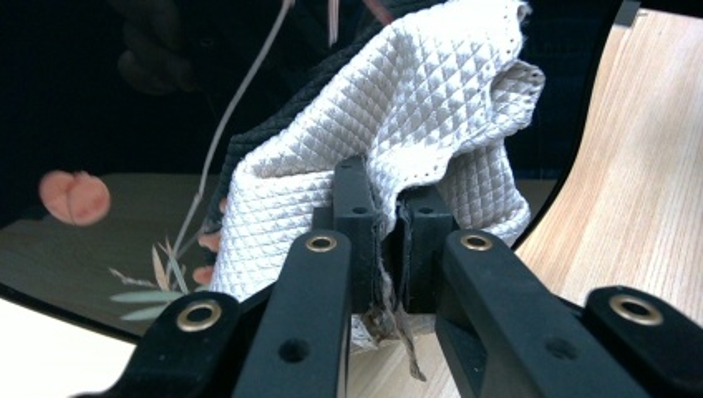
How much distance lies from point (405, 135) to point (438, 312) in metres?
0.05

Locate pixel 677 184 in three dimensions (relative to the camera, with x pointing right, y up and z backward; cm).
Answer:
(19.3, 0.9, -21.2)

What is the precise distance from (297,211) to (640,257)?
18.8 centimetres

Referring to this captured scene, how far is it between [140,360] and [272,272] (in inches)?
2.14

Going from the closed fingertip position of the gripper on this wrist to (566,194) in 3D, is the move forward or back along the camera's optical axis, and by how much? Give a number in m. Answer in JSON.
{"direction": "forward", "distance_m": 0.106}

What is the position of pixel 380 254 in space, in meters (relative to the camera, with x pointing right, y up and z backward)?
(0.007, -0.014, -0.088)

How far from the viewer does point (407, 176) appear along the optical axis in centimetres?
9.1

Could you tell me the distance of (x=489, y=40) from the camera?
8.5 cm

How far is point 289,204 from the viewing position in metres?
0.10

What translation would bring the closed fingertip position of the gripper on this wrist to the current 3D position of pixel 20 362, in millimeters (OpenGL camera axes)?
(-171, -86, -72)

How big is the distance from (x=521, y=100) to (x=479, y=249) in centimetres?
4.3

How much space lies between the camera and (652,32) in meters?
0.31

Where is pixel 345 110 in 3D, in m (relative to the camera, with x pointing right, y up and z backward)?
(-0.002, 0.024, -0.098)

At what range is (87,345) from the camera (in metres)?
0.18

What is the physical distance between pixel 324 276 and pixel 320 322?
10mm

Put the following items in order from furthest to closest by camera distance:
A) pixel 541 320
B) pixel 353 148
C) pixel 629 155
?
1. pixel 629 155
2. pixel 353 148
3. pixel 541 320

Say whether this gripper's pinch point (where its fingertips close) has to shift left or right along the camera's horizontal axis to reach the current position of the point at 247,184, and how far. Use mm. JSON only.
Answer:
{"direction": "left", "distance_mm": 34}

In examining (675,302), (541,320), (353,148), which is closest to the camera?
(541,320)

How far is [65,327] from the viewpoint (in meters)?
0.19

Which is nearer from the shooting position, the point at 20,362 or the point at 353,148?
the point at 353,148

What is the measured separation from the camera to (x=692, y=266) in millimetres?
181

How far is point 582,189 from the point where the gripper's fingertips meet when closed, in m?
0.17

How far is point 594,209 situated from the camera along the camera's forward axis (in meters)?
0.21

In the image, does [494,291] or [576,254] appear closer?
[494,291]

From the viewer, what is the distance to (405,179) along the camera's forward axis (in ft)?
0.30

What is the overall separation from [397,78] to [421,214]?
3.8 centimetres

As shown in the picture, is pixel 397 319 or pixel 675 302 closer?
pixel 397 319
